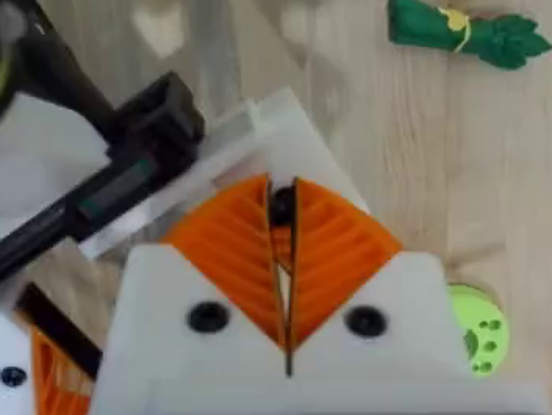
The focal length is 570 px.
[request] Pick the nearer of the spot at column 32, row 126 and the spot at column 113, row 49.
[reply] the spot at column 32, row 126
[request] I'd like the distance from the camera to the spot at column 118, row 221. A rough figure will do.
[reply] about 7 inches
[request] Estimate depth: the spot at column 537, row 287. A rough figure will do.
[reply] about 18 inches
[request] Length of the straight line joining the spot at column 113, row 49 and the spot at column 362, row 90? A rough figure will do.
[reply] about 6 inches
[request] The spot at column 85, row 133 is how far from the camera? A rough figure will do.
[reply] about 7 inches
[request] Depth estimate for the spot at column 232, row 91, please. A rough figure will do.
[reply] about 14 inches
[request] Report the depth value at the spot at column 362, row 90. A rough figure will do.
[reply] about 15 inches
